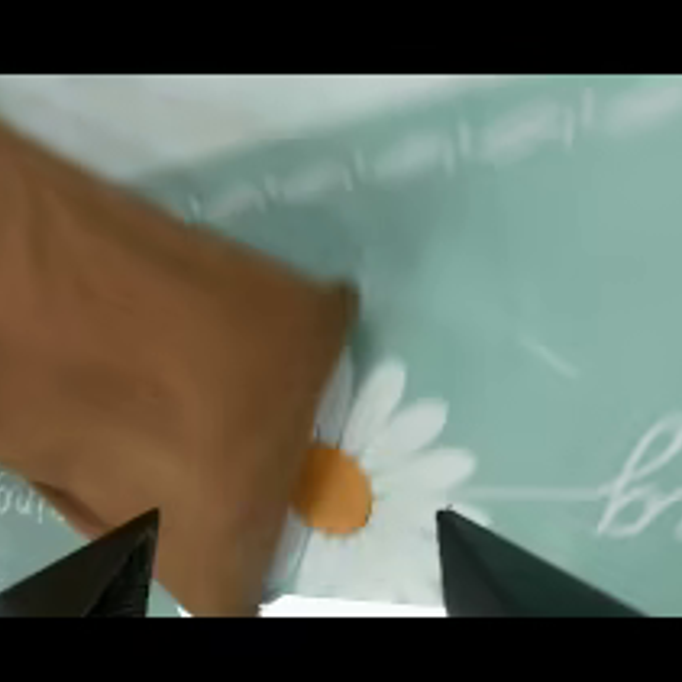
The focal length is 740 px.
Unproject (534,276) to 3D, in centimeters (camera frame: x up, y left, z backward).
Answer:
(1.9, -5.7, -22.4)

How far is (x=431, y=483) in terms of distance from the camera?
25.8 centimetres

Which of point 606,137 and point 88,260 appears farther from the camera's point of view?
point 88,260

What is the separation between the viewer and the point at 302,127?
0.25m

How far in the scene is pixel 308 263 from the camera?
262 millimetres

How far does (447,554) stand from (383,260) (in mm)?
102

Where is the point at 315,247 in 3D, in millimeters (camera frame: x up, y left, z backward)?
(32, 9, -258)

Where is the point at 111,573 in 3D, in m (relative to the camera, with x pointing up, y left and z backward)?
(-0.049, 0.048, -0.149)

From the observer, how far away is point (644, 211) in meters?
0.20

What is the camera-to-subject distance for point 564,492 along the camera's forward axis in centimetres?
23.5

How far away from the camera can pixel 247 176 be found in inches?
10.46

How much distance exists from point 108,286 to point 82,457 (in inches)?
3.21

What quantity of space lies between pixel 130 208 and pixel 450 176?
0.13 metres

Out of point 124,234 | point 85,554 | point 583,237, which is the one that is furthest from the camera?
point 124,234

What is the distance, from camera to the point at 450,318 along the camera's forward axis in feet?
0.79

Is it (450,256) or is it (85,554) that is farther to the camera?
(450,256)

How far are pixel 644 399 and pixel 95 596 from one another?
0.517 feet

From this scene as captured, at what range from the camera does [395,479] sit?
26.5cm

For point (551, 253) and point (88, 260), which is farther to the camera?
point (88, 260)

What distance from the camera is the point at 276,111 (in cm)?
25.4

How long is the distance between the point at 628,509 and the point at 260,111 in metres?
0.17

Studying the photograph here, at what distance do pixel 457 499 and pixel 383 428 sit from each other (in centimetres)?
3.5

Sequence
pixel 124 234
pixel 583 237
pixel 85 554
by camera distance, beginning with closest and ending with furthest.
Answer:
pixel 85 554, pixel 583 237, pixel 124 234
